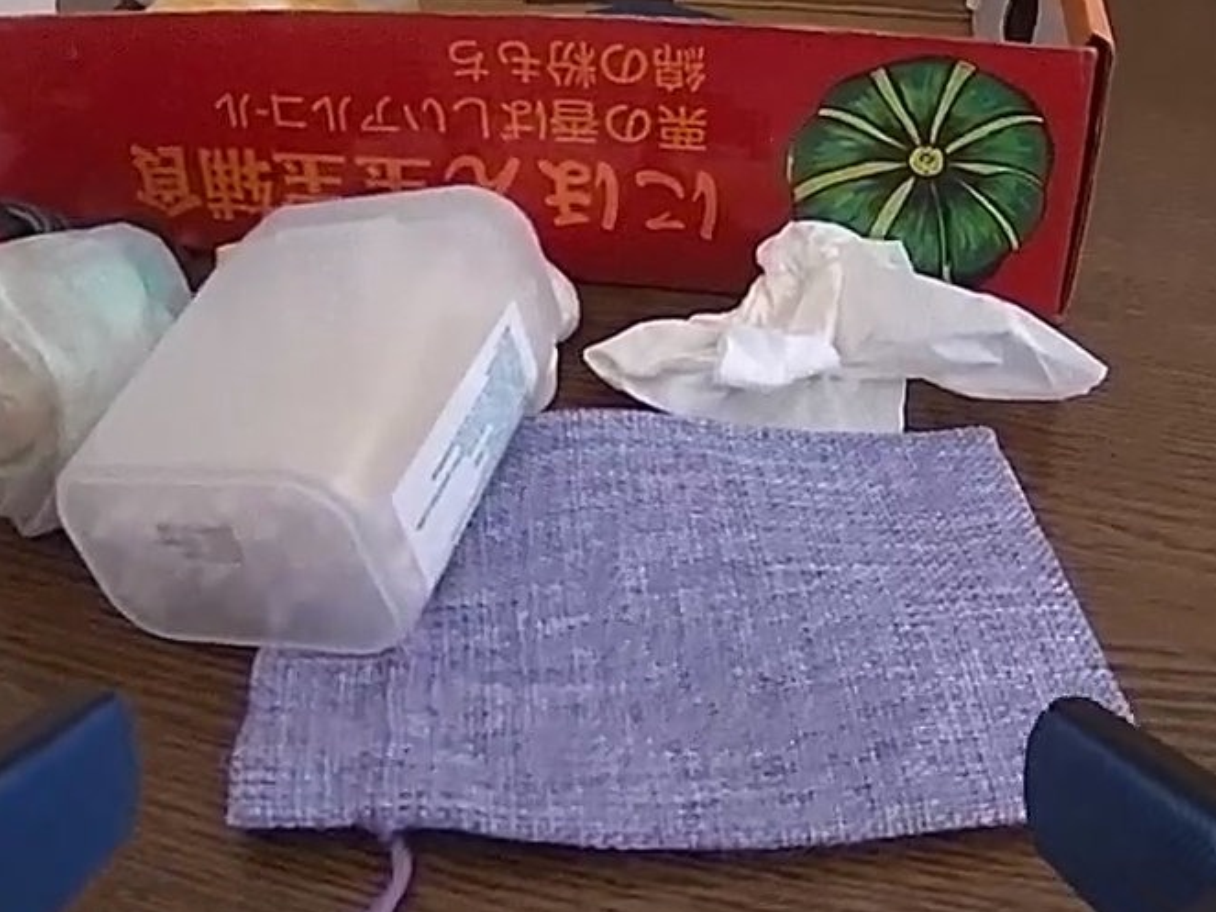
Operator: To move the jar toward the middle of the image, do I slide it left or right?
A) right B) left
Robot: A)
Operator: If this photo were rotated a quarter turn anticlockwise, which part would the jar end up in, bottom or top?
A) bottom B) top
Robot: A)
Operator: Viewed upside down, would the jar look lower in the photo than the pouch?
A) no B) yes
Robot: B)
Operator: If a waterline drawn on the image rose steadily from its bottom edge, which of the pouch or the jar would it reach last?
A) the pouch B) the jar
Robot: B)
